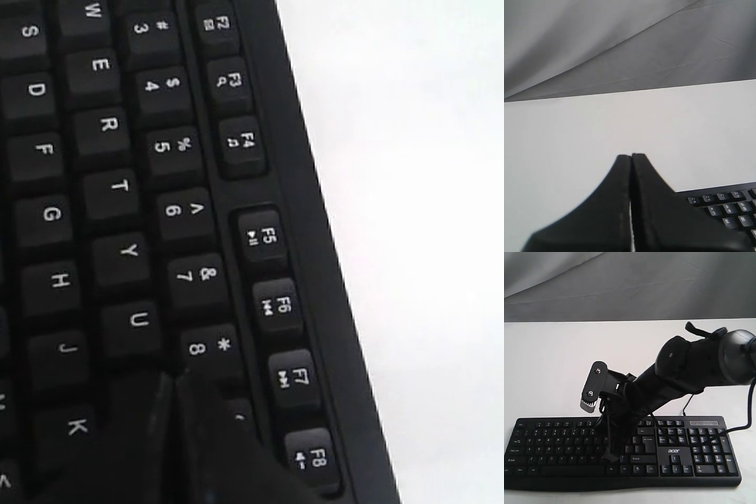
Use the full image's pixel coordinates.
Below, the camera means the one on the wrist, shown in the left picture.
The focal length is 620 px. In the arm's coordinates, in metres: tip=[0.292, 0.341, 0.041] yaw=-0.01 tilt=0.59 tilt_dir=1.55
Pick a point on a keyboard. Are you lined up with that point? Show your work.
Keyboard: at (54, 213)
Where the gripper would land: (166, 444)
Offset right in the picture ≈ -0.032 m
Offset up in the picture ≈ 0.060 m
Picture right, in the arm's axes = (cos(yaw), sin(yaw)) = (cos(-0.01), sin(-0.01)) = (1.000, -0.010)
Picture up, in the arm's axes = (-sin(yaw), cos(yaw)) = (0.010, 1.000)
Move = offset right × picture right + offset up × picture up = -0.032 × (1.000, -0.010) + 0.060 × (0.010, 1.000) = (-0.031, 0.060) m
New position = tip + move = (0.292, 0.341) + (-0.031, 0.060) = (0.261, 0.401) m
Length of the move = √((-0.031)² + 0.060²) = 0.068 m
Lined up (within 0.02 m)? 0.068 ≥ 0.02, so no
